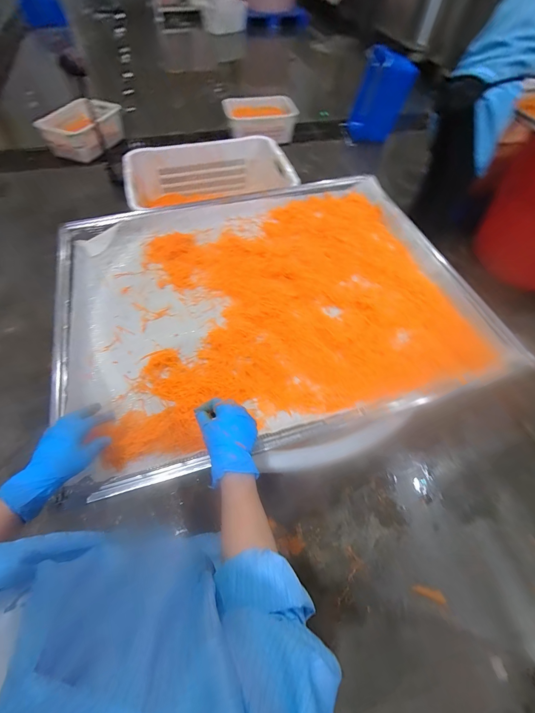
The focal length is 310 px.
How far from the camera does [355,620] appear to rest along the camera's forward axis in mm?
1033

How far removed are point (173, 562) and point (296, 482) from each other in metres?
0.996

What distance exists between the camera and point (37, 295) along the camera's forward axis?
1732 mm

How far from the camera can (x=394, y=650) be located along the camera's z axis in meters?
1.003

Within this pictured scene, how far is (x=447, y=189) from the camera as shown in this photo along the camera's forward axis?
2024mm

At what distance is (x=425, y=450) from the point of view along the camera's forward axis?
1428 mm

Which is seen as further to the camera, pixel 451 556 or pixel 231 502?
pixel 451 556

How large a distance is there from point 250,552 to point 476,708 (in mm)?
1219

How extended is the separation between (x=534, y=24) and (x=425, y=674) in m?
2.545

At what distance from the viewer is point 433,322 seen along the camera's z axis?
0.788m

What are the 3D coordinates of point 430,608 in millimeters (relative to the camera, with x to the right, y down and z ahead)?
(564, 875, 1073)

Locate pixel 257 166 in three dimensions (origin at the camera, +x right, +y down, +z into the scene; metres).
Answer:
(-0.046, -0.819, 1.345)

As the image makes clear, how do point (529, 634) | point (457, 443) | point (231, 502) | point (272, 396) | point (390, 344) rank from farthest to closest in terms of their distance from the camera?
point (457, 443)
point (529, 634)
point (390, 344)
point (272, 396)
point (231, 502)

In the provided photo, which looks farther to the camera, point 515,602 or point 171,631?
point 515,602

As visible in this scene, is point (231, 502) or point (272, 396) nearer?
point (231, 502)

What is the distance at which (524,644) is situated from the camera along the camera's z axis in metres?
1.011

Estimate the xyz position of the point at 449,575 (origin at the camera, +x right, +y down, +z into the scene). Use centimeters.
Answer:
(66.5, 80.4, 113.7)

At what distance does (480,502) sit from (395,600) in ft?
1.696

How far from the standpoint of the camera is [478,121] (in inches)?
59.79

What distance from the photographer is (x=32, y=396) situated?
4.868ft

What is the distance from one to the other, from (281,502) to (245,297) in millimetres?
802

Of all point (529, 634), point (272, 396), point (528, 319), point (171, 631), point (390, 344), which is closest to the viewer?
point (171, 631)

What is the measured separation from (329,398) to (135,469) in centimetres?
40.0
